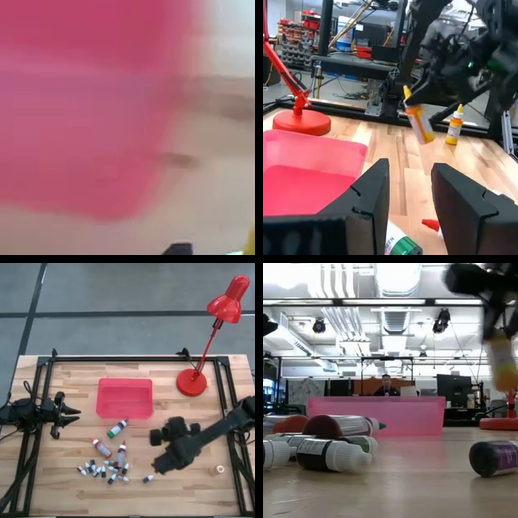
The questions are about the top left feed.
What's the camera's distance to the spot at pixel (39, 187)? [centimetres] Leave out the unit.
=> 30.0
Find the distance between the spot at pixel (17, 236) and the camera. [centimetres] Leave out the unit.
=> 28.6
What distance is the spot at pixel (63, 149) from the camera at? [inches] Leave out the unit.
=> 12.3
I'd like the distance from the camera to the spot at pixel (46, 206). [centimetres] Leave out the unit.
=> 29.3
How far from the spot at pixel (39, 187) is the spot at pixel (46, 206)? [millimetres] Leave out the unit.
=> 13
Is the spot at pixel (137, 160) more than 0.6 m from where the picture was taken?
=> No
